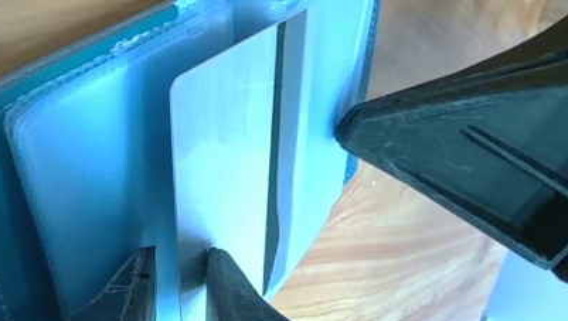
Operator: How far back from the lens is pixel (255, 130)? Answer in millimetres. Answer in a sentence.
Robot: The distance from the camera to pixel (255, 130) is 152 mm.
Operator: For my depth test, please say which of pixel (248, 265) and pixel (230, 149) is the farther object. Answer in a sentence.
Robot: Of the two, pixel (248, 265) and pixel (230, 149), the farther is pixel (248, 265).
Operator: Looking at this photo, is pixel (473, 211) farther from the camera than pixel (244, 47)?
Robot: Yes
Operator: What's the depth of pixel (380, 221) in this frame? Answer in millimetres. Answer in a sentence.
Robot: Pixel (380, 221) has a depth from the camera of 312 mm.
